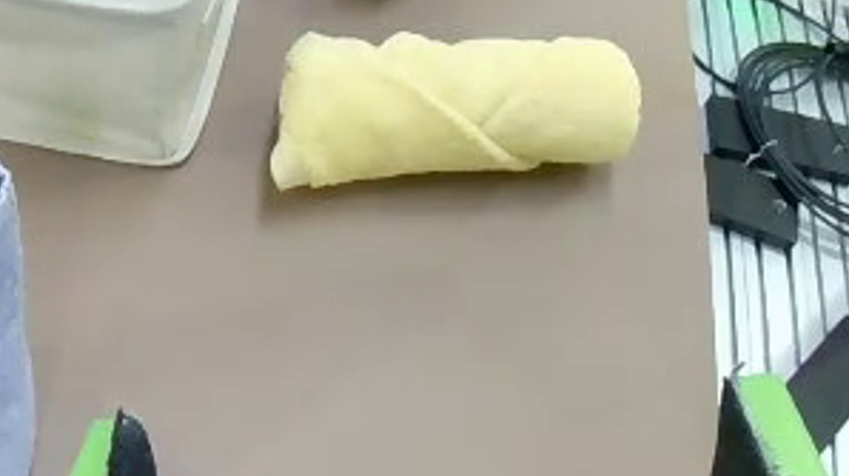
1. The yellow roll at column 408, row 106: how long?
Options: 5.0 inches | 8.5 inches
8.5 inches
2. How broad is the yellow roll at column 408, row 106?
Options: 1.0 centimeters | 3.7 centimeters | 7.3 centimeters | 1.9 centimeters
7.3 centimeters
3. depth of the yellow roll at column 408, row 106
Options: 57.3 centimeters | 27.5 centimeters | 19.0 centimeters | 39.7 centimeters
57.3 centimeters
